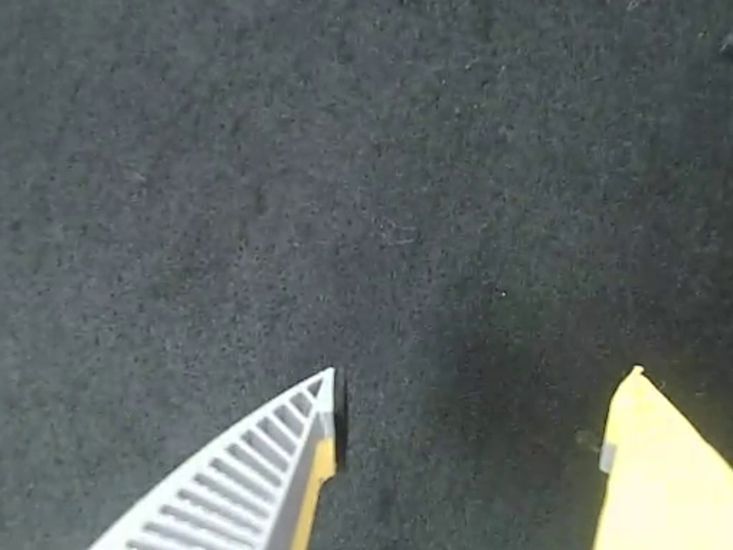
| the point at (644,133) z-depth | 16.6 centimeters. |
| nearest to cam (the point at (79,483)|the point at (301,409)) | The point at (301,409). |
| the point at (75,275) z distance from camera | 17.3 centimeters. |
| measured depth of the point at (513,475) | 16.8 centimeters. |
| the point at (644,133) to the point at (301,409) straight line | 11.2 centimeters. |
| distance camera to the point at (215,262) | 17.1 centimeters. |
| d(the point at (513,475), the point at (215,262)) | 9.5 centimeters. |
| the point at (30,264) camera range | 17.4 centimeters. |
